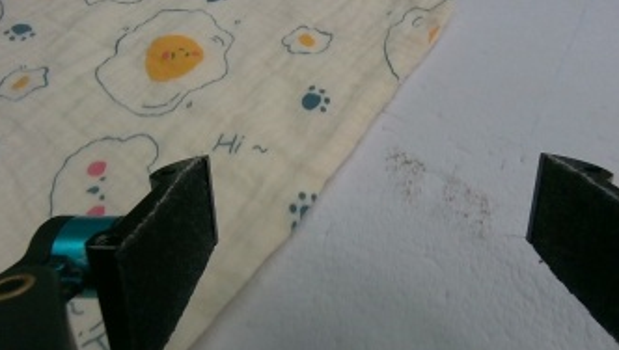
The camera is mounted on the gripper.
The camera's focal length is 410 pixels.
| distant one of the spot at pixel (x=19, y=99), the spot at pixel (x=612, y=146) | spot at pixel (x=19, y=99) |
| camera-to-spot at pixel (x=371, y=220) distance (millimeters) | 159 |
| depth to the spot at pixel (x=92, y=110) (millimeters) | 207 |
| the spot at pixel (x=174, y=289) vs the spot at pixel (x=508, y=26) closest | spot at pixel (x=174, y=289) |
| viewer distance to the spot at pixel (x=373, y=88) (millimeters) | 203 |
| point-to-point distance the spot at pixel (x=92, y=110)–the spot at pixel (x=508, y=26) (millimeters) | 231 |
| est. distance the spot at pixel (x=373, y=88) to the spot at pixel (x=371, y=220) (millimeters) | 76 |
